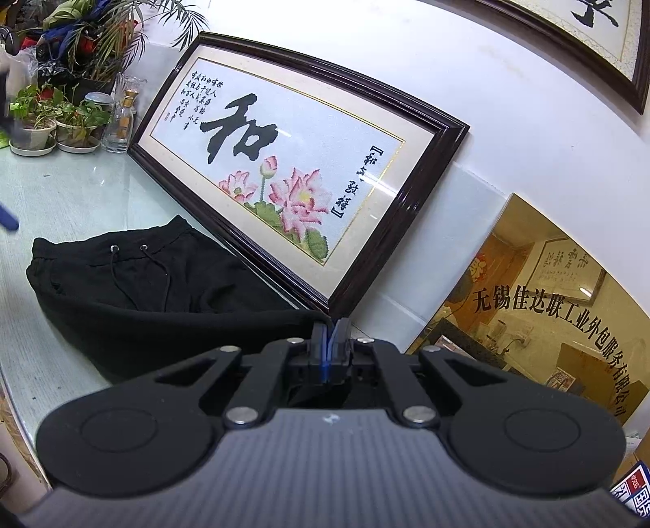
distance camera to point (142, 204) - 633 mm.
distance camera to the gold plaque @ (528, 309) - 471 mm.
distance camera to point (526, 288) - 473 mm.
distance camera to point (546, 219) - 456 mm.
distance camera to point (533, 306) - 467 mm.
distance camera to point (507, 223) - 484 mm.
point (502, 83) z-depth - 474 mm.
